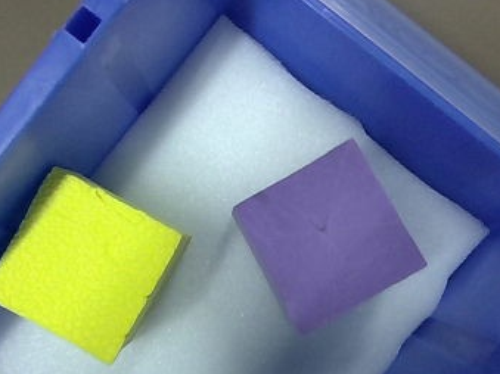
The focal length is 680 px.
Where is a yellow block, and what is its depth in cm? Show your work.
Pixel: (81, 270)
Edge pixels: (20, 229), (149, 302)
Span in the image = √((149 − 20)² + (302 − 229)²) = 148 px
Physical span ≈ 6.0 cm
Distance = focal length × physical span ÷ span in the image = 680 × 6.0 ÷ 148 = 27.6 cm
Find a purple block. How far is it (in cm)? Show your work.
Pixel: (328, 237)
Edge pixels: (291, 174), (363, 301)
Span in the image = √((363 − 291)² + (301 − 174)²) = 146 px
Physical span ≈ 6.0 cm
Distance = focal length × physical span ÷ span in the image = 680 × 6.0 ÷ 146 = 27.9 cm
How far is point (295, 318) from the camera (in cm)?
28.1
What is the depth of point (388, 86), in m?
0.298
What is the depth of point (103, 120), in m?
0.297
